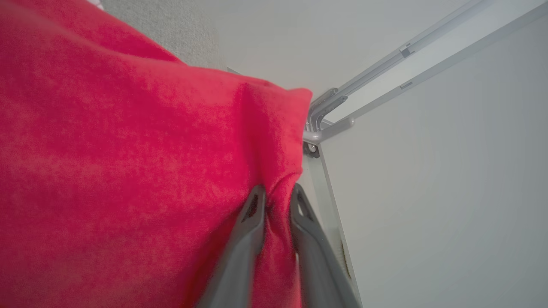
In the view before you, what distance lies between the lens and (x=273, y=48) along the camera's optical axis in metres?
0.635

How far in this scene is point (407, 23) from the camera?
601 millimetres

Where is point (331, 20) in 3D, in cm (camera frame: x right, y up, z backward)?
(15.0, 35.0, -57.7)

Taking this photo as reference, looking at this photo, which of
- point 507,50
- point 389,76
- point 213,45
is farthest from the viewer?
point 389,76

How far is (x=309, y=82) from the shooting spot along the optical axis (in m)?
0.772

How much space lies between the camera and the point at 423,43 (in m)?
0.643

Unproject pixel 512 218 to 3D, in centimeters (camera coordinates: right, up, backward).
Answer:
(50.7, -13.5, -41.5)

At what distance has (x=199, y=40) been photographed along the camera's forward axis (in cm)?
26.5

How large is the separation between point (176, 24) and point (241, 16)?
0.364m

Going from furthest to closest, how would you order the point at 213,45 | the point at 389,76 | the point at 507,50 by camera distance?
the point at 389,76 → the point at 507,50 → the point at 213,45

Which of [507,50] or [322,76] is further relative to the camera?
[322,76]

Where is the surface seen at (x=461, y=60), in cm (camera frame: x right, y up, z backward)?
(48.5, 24.3, -54.7)

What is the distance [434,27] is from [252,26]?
515 mm

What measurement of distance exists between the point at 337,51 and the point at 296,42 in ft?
0.452

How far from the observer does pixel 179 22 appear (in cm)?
24.7

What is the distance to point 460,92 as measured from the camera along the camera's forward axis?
53.5 cm

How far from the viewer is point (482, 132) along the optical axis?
1.595ft

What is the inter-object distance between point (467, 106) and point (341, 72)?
37.0 centimetres

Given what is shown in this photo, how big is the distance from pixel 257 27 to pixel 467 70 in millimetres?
544

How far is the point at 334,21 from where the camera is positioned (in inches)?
22.94

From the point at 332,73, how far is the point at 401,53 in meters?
0.214

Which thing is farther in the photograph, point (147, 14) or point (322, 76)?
point (322, 76)
